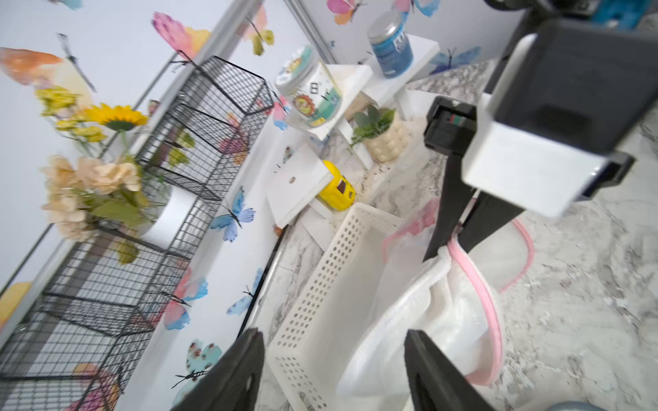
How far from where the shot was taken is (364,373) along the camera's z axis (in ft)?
0.44

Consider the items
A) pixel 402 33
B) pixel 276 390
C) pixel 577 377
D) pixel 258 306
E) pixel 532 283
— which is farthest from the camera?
pixel 258 306

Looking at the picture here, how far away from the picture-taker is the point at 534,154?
0.06 m

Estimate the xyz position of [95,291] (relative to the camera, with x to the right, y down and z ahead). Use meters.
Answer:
(-0.407, 0.132, 0.396)

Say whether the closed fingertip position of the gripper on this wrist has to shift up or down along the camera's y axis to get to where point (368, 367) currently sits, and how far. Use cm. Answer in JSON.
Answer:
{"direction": "down", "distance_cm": 3.5}

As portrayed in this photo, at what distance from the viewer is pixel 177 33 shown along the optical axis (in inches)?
18.76

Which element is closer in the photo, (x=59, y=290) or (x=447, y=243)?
(x=447, y=243)

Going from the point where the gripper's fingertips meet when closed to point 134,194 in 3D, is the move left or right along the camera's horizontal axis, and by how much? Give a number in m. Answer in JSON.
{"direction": "left", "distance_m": 0.281}

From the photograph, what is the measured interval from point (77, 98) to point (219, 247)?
0.36 m

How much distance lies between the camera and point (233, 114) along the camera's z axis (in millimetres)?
558

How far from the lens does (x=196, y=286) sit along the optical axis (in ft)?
1.82

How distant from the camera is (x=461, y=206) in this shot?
0.14m

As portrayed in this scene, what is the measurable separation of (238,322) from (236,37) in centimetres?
69.8

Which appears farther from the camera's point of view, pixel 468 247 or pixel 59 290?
pixel 59 290

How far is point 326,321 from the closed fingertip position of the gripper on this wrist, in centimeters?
42.3

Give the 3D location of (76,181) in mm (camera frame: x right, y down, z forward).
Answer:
(-296, -31, 266)

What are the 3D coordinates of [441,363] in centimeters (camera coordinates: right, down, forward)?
(3.5, 4.6, 7.3)

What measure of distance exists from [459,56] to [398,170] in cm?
36.3

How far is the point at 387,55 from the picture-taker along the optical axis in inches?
17.13

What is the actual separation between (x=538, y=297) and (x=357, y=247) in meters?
0.31

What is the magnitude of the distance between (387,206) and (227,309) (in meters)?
0.49

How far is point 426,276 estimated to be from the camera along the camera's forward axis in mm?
144

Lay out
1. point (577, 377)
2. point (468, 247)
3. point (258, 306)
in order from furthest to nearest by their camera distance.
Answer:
point (258, 306) > point (577, 377) > point (468, 247)

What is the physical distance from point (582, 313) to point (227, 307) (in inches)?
27.33

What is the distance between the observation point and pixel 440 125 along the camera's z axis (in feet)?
0.47

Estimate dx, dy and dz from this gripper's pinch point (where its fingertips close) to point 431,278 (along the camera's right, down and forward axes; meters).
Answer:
(0.061, -0.010, 0.047)

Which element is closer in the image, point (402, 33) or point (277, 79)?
point (277, 79)
